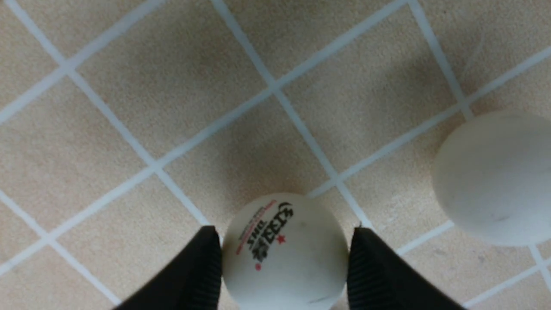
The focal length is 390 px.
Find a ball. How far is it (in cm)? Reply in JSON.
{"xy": [284, 246], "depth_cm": 10.2}
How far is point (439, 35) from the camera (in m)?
0.12
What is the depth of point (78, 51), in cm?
11.5
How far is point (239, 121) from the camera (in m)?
0.12
